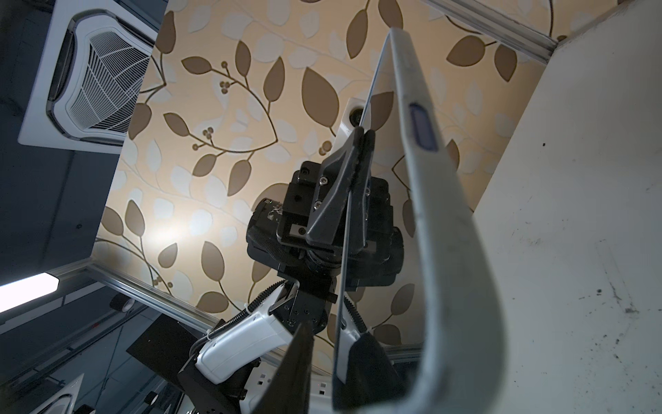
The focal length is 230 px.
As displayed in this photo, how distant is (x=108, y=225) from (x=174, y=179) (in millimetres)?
242

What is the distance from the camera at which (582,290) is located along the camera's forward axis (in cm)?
27.9

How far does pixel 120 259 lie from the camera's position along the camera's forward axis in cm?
68.2

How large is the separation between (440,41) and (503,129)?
26.6cm

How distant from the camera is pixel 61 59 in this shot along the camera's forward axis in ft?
4.027

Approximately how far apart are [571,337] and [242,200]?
0.677m

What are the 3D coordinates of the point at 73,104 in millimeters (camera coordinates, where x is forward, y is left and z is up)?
(1337, 1523, 527)

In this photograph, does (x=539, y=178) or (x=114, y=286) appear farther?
(x=114, y=286)

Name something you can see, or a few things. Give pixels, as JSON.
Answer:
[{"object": "pale grey phone case", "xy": [441, 252]}]

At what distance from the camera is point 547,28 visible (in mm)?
526

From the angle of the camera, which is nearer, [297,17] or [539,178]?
[539,178]

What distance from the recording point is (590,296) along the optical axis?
0.269 meters

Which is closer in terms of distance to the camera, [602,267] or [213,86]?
[602,267]

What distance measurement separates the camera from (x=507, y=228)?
43.5cm

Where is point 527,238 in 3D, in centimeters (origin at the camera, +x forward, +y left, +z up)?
(38.3, -31.6, -5.5)

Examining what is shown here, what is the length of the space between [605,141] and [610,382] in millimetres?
283

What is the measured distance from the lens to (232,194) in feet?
2.132

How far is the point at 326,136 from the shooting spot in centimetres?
62.3
